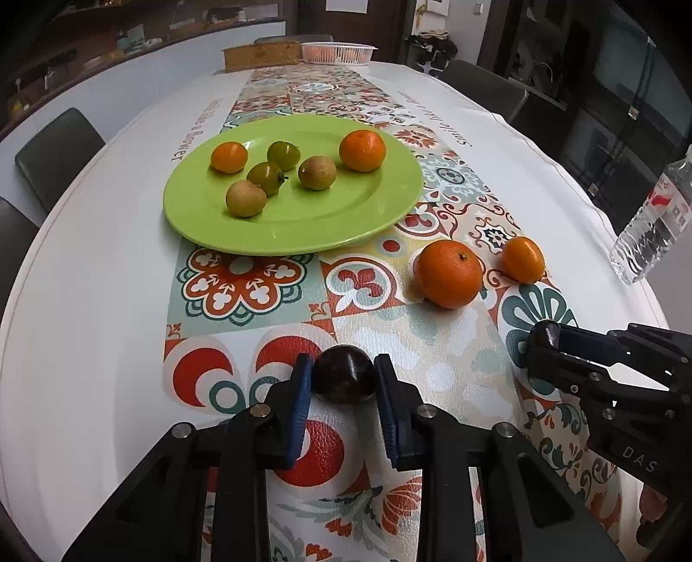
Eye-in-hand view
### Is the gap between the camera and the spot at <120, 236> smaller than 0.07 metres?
No.

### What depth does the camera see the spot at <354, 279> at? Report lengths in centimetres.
15.9 centimetres.

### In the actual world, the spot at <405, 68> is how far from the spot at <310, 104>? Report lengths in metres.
0.719 metres.

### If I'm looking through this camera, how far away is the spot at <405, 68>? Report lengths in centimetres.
71.0 centimetres.

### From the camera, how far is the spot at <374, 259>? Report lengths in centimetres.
16.9 centimetres.

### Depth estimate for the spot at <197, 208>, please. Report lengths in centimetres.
16.7 centimetres.

